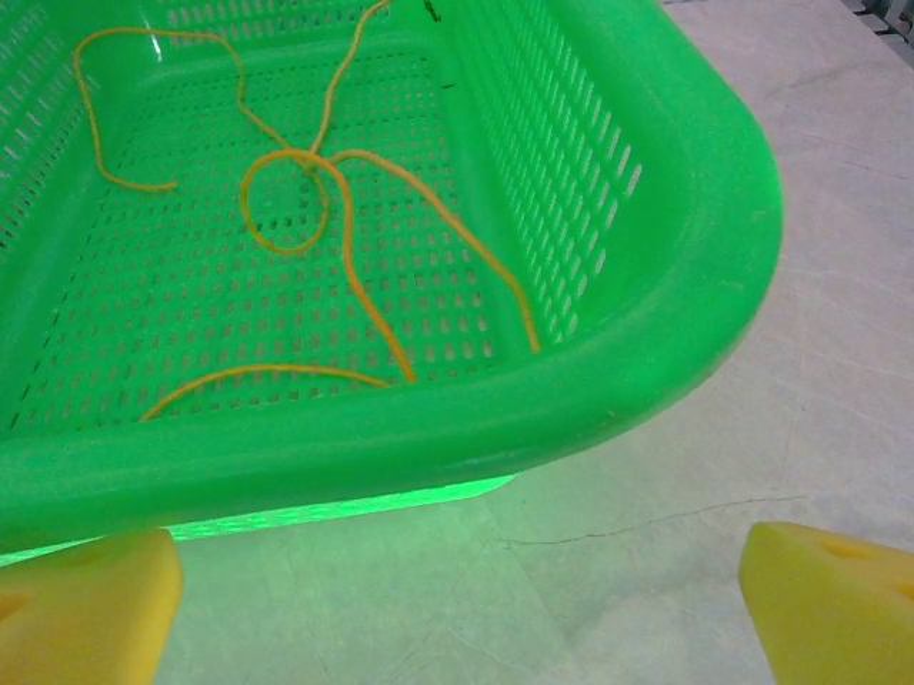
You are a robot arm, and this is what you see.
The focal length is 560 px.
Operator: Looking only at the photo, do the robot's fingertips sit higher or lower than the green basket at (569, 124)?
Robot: In the photo, the robot's fingertips appear lower than the green basket at (569, 124).
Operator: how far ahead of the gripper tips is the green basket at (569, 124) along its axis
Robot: 10.5 centimetres forward.
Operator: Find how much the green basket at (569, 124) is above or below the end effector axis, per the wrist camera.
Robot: Estimate: 5.8 centimetres up.
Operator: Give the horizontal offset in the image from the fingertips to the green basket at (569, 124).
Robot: Maybe 3.2 centimetres right.
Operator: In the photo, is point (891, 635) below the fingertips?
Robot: Yes.
